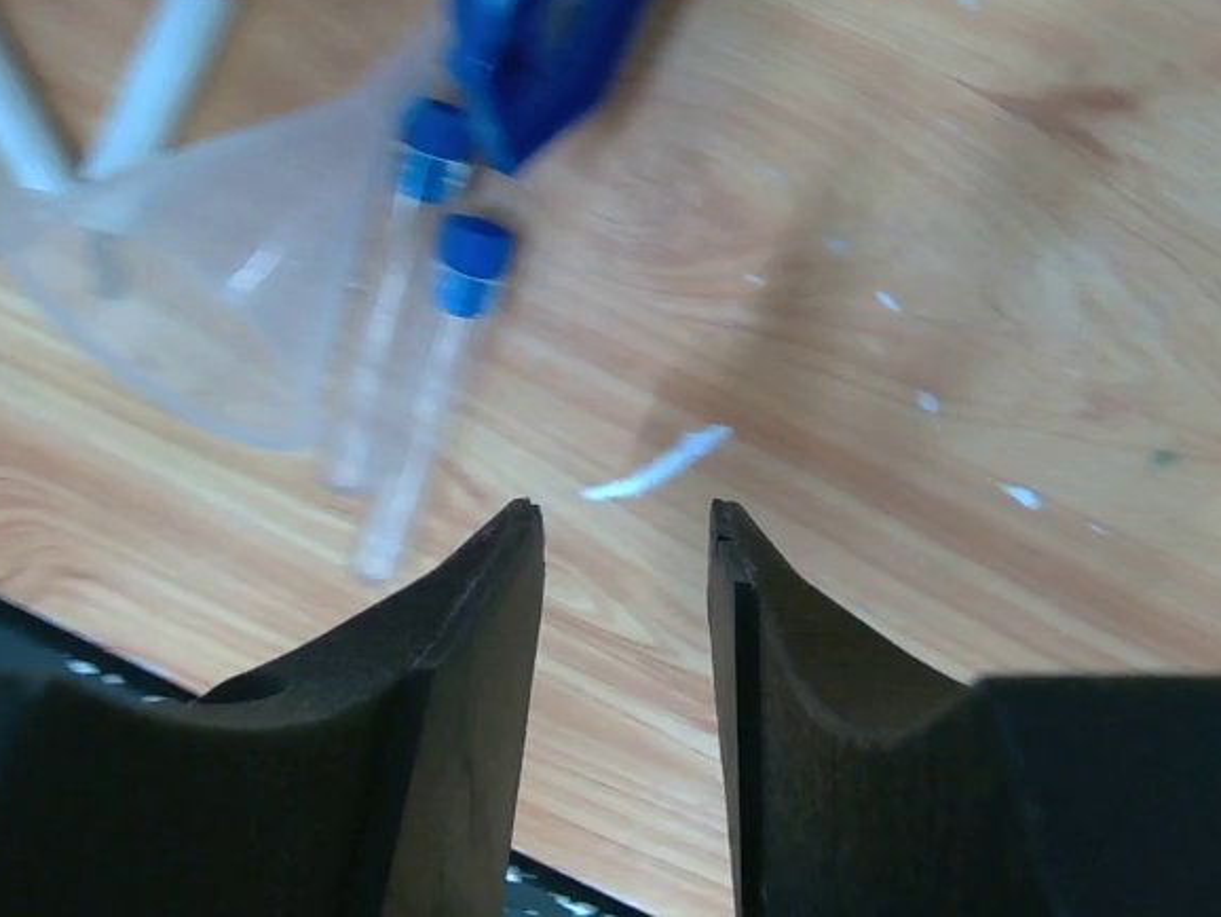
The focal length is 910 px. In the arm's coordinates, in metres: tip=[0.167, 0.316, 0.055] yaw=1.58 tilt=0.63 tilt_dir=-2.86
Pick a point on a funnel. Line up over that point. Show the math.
Funnel: pixel (186, 260)
Spot straight below the gripper: (668, 453)
Offset right in the image ≈ -0.103 m
Offset up in the image ≈ 0.037 m
Image right, in the arm's axes = (cos(yaw), sin(yaw)) = (cos(1.58), sin(1.58)) = (-0.009, 1.000)
Image up, in the arm's axes = (-sin(yaw), cos(yaw)) = (-1.000, -0.009)
Move = offset right * image right + offset up * image up = -0.103 * (-0.009, 1.000) + 0.037 * (-1.000, -0.009) = (-0.036, -0.103) m
Goal = tip + move = (0.167, 0.316) + (-0.036, -0.103) = (0.131, 0.213) m
Distance to move = sqrt((-0.036)^2 + (-0.103)^2) = 0.109 m
Already lined up (within 0.02 m)? 0.109 >= 0.02, so no
